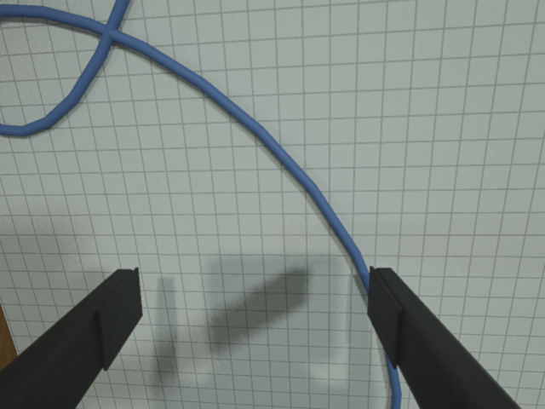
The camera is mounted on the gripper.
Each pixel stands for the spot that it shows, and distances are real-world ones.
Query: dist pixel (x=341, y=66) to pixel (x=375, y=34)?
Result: The segment joining pixel (x=341, y=66) and pixel (x=375, y=34) has a length of 0.015 metres.
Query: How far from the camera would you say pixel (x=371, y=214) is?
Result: Pixel (x=371, y=214) is at a depth of 0.143 metres.
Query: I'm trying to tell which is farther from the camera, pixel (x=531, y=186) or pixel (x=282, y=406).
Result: For pixel (x=531, y=186) versus pixel (x=282, y=406), the deeper object is pixel (x=282, y=406).
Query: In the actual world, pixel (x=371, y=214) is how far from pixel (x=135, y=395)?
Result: The 3D distance between pixel (x=371, y=214) and pixel (x=135, y=395) comes to 0.147 metres.
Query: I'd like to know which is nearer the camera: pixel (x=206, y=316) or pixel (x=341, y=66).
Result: Comparing how far pixel (x=206, y=316) and pixel (x=341, y=66) are from the camera, the nearer is pixel (x=341, y=66).
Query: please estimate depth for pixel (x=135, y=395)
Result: The distance from the camera to pixel (x=135, y=395) comes out to 0.188 metres.
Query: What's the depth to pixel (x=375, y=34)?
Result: The depth of pixel (x=375, y=34) is 0.122 metres.
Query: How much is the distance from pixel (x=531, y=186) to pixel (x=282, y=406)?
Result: Measured point to point, pixel (x=531, y=186) and pixel (x=282, y=406) are 0.143 metres apart.
